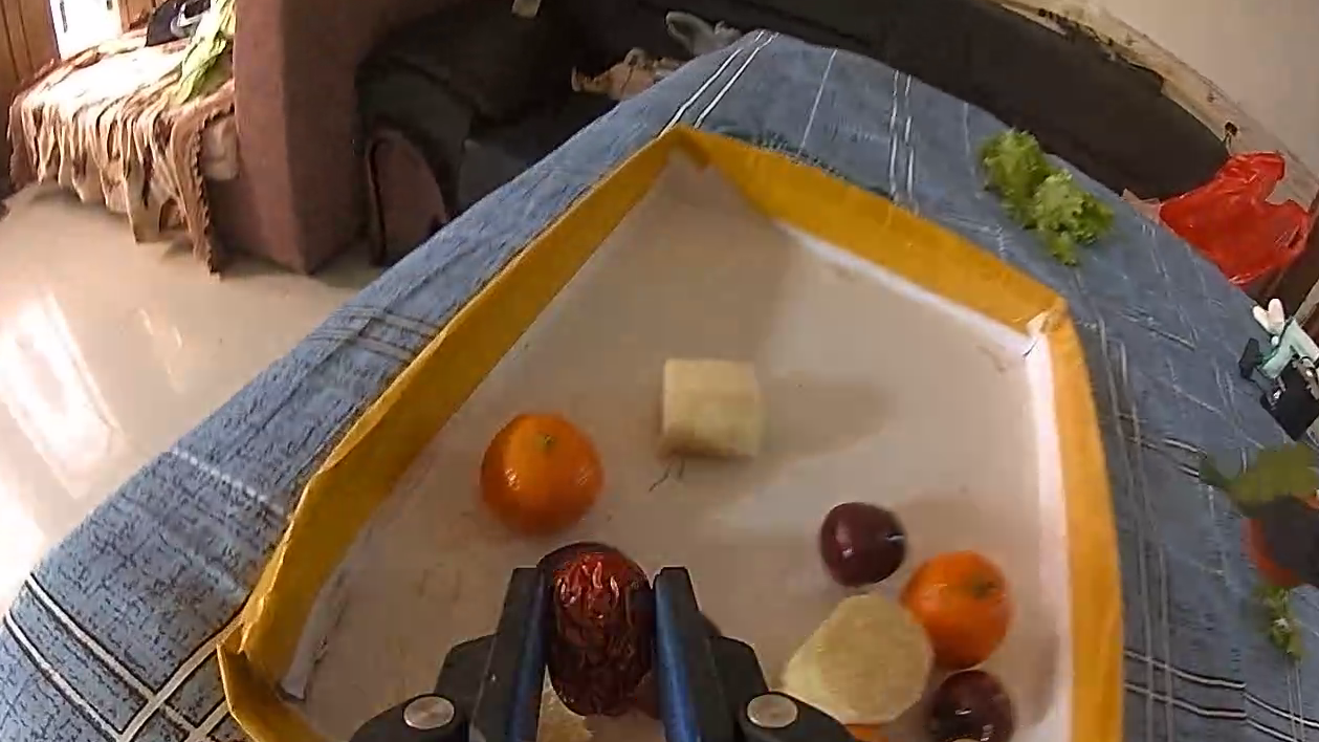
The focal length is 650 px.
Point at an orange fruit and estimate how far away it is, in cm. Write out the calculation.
Pixel: (542, 473)
Edge pixels: (498, 432), (581, 516)
Size in the image = √((581 - 498)² + (516 - 432)²) = 118 px
Physical size ≈ 3.4 cm
Depth = focal length × physical size / size in the image = 650 × 3.4 / 118 = 18.7 cm
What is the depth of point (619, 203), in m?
0.286
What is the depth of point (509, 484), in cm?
17.7
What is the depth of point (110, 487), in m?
0.995
